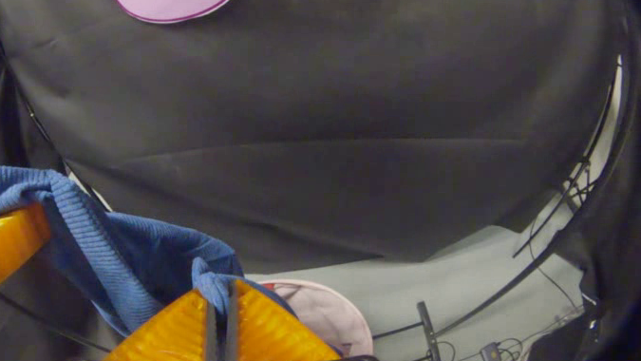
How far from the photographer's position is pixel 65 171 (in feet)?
2.042

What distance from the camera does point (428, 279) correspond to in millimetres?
1013

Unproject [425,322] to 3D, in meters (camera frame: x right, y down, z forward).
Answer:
(0.365, 0.484, 0.814)

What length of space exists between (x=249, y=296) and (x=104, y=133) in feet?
2.123

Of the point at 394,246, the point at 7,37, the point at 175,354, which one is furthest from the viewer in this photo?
the point at 394,246

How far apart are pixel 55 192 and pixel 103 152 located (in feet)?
2.084

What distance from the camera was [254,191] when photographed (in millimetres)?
689

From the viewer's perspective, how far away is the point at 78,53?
41.3 centimetres

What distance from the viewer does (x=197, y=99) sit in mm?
513

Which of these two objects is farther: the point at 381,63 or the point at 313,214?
the point at 313,214

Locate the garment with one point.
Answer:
(122,255)

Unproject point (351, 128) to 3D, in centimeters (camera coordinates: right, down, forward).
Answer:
(6.2, -10.8, 57.0)

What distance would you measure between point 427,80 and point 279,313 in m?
0.507

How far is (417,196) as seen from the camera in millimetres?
711

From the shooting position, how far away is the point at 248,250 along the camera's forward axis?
0.879 m

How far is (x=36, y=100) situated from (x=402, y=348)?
1303mm

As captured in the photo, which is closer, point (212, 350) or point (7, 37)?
point (212, 350)

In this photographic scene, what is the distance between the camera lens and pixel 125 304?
0.119 metres
